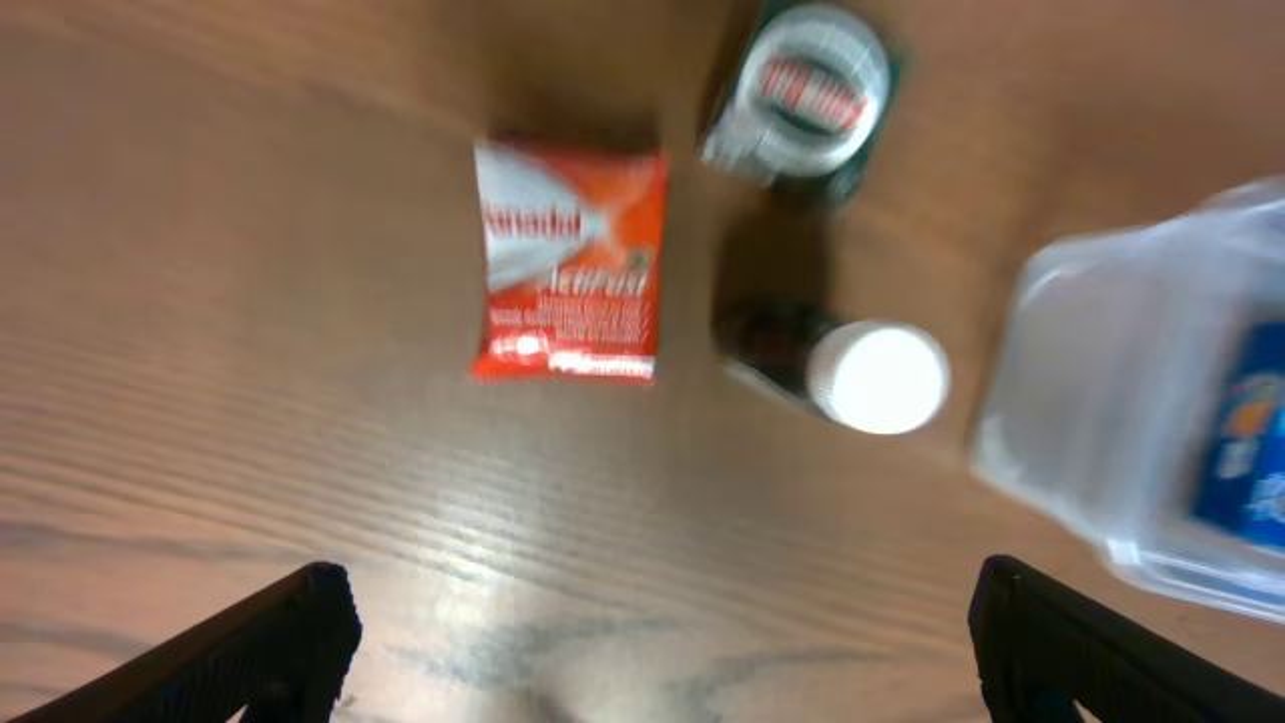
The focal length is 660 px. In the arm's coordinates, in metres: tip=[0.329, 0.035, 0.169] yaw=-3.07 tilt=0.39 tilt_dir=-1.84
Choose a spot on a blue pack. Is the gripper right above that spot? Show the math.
Blue pack: pixel (1241, 472)
Spot straight below the gripper: (585, 404)
Gap right in the image ≈ 0.292 m
Gap up in the image ≈ -0.029 m
Image right, in the arm's axes = (cos(yaw), sin(yaw)) = (cos(-3.07), sin(-3.07)) = (-0.997, -0.072)
Image up, in the arm's axes = (-sin(yaw), cos(yaw)) = (0.072, -0.997)
Move = gap right · image right + gap up · image up = 0.292 · (-0.997, -0.072) + (-0.029) · (0.072, -0.997) = (-0.293, 0.008) m
New position = tip + move = (0.329, 0.035) + (-0.293, 0.008) = (0.036, 0.043) m
Length of the move = √((-0.293)² + 0.008²) = 0.293 m
Lined up (within 0.02 m)? 0.293 ≥ 0.02, so no
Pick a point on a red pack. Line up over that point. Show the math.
Red pack: pixel (573, 203)
Spot straight below the gripper: (585, 404)
Gap right in the image ≈ -0.007 m
Gap up in the image ≈ 0.077 m
Image right, in the arm's axes = (cos(yaw), sin(yaw)) = (cos(-3.07), sin(-3.07)) = (-0.997, -0.072)
Image up, in the arm's axes = (-sin(yaw), cos(yaw)) = (0.072, -0.997)
Move = gap right · image right + gap up · image up = -0.007 · (-0.997, -0.072) + 0.077 · (0.072, -0.997) = (0.013, -0.076) m
New position = tip + move = (0.329, 0.035) + (0.013, -0.076) = (0.342, -0.041) m
Length of the move = √(0.013² + (-0.076)²) = 0.077 m
Lined up already (within 0.02 m)? 0.077 ≥ 0.02, so no
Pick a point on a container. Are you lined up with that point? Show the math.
Container: pixel (1139, 300)
Spot straight below the gripper: (585, 404)
Gap right in the image ≈ 0.183 m
Gap up in the image ≈ 0.046 m
Image right, in the arm's axes = (cos(yaw), sin(yaw)) = (cos(-3.07), sin(-3.07)) = (-0.997, -0.072)
Image up, in the arm's axes = (-sin(yaw), cos(yaw)) = (0.072, -0.997)
Move = gap right · image right + gap up · image up = 0.183 · (-0.997, -0.072) + 0.046 · (0.072, -0.997) = (-0.179, -0.059) m
New position = tip + move = (0.329, 0.035) + (-0.179, -0.059) = (0.150, -0.024) m
Length of the move = √((-0.179)² + (-0.059)²) = 0.188 m
Lined up (within 0.02 m)? 0.188 ≥ 0.02, so no
